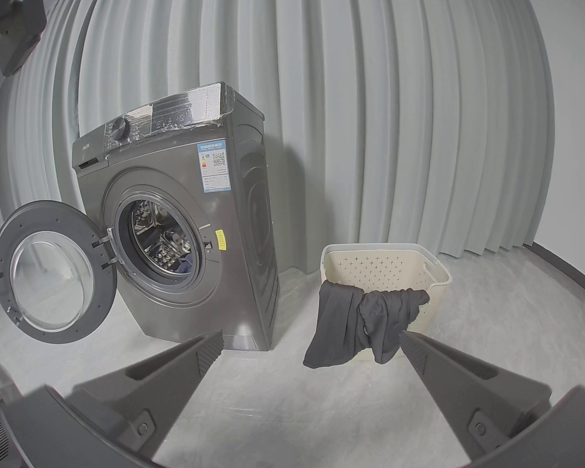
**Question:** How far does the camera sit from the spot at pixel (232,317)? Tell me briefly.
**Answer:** Looks like 58.8 cm.

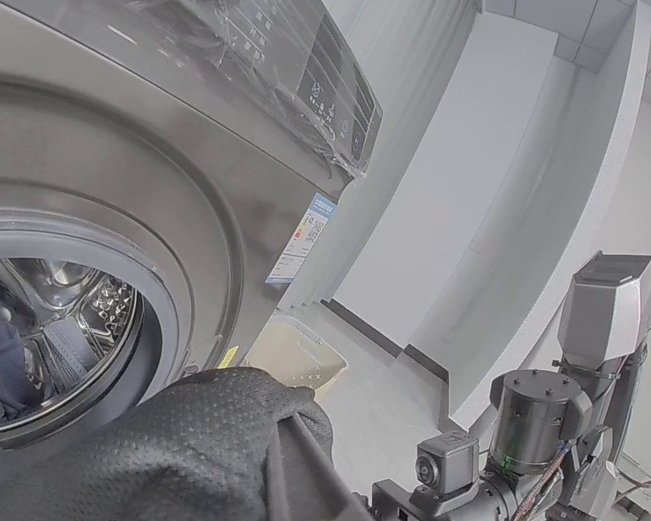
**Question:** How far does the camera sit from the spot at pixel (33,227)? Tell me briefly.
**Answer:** Looks like 12.1 cm.

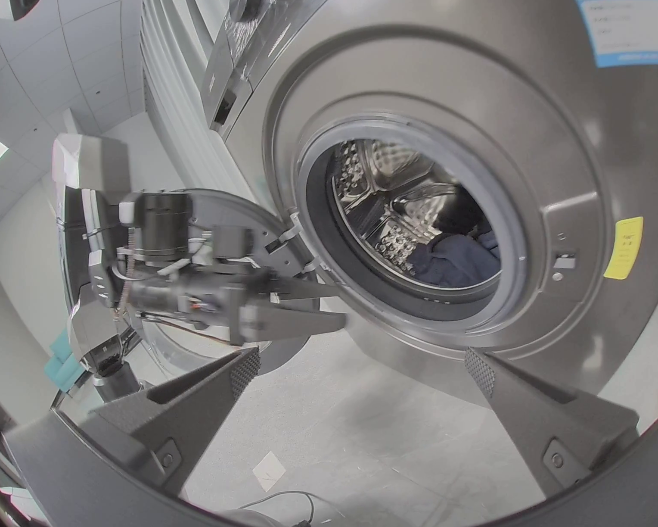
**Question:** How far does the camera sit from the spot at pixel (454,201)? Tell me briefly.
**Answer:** Looks like 51.5 cm.

